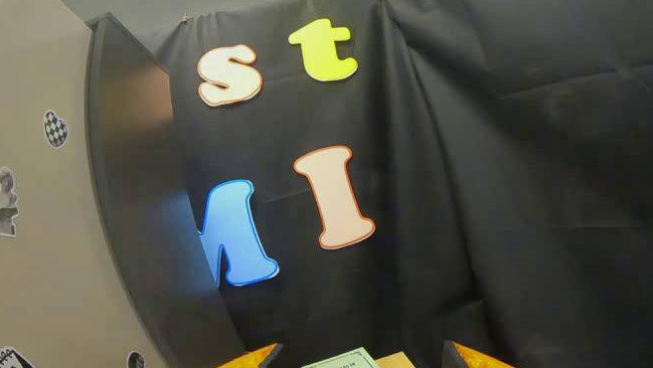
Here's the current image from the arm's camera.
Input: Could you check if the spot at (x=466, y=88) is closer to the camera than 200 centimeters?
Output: Yes.
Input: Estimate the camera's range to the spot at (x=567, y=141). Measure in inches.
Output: It's about 19.6 inches away.
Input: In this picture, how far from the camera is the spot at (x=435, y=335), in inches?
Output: Roughly 31.7 inches from the viewpoint.
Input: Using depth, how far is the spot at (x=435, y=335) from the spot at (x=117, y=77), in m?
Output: Just about 1.033 meters.
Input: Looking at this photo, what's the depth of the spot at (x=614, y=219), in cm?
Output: I'd say 41.4 centimeters.
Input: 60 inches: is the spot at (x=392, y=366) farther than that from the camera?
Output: No.
